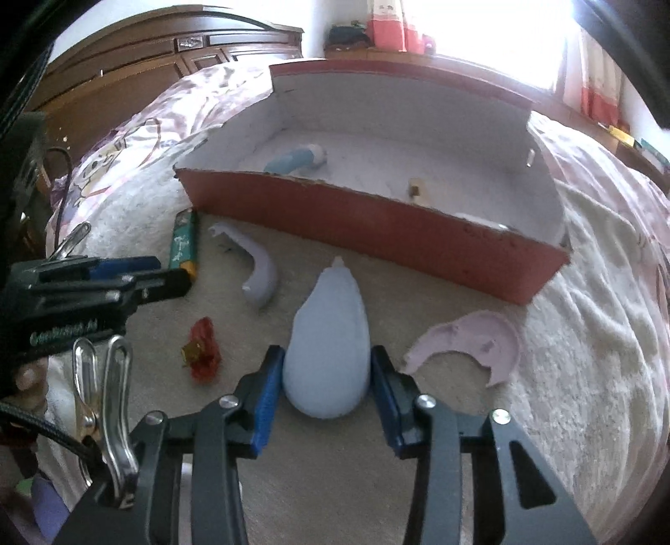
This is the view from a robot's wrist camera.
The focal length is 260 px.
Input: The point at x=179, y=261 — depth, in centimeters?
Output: 16.0
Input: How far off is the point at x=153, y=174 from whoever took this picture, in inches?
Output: 10.3
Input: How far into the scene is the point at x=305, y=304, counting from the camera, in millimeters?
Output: 128
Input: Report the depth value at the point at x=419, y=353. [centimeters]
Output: 11.9
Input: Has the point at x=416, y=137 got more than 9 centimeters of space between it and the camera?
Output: yes
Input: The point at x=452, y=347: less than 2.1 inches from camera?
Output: no
